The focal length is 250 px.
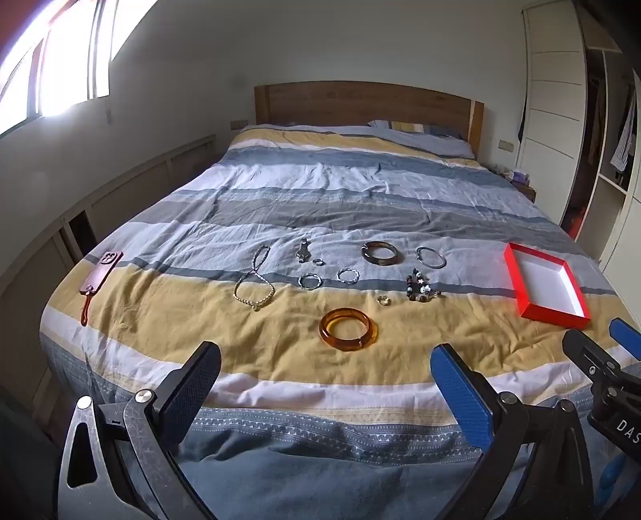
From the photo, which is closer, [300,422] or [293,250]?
[300,422]

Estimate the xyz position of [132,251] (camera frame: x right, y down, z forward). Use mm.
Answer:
(-504, -55, 497)

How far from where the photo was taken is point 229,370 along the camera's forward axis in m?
0.29

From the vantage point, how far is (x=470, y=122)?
1.48 metres

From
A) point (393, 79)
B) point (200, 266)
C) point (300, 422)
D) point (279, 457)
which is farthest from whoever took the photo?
point (393, 79)

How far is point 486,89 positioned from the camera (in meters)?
1.29

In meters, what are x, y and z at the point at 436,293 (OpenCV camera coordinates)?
(0.194, 0.035, 0.404)

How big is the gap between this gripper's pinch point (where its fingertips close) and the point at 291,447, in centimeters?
14.7

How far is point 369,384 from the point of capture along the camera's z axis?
0.917ft

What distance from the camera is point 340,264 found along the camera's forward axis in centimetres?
47.0

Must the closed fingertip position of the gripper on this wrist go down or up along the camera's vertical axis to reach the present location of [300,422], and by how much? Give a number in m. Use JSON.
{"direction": "down", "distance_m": 0.118}

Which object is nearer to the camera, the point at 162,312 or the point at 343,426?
the point at 343,426

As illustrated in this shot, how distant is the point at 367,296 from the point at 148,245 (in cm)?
52.9

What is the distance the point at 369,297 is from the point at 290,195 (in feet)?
1.56

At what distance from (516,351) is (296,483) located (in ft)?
1.23

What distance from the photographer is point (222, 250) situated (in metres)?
0.50

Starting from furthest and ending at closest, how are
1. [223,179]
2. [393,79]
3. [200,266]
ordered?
1. [393,79]
2. [223,179]
3. [200,266]

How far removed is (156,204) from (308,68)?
161.0cm

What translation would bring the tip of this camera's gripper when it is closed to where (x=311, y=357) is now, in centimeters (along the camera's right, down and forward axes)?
(-1.9, 7.6, 17.9)

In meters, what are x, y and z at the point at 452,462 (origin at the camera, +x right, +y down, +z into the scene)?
(0.140, 0.209, 0.185)

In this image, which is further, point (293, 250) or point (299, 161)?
point (299, 161)

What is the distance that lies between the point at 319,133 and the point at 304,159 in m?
0.48

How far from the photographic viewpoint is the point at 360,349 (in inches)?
12.43

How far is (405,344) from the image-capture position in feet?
1.03

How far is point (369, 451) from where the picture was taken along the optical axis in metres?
0.20

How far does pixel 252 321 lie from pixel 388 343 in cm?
19.9

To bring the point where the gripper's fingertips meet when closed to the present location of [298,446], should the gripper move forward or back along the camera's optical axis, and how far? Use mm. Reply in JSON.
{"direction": "forward", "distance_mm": 62}
